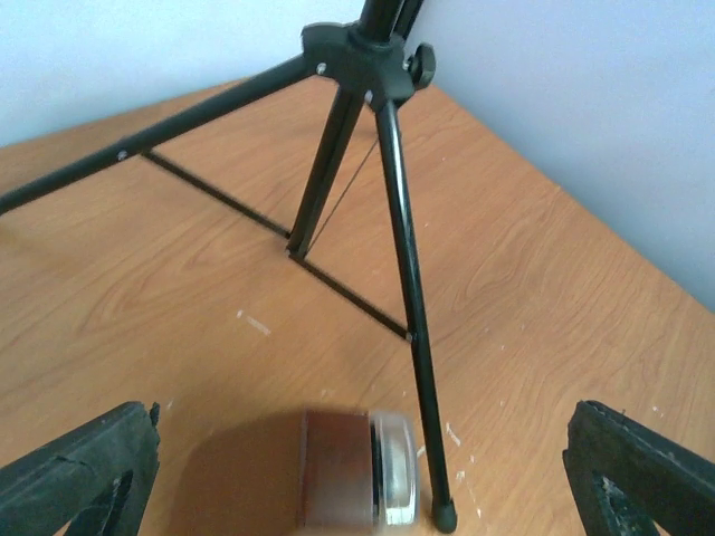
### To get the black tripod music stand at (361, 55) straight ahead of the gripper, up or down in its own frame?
up

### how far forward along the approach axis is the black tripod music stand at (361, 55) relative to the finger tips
18.6 centimetres

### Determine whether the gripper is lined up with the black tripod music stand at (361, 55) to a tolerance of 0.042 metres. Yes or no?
no

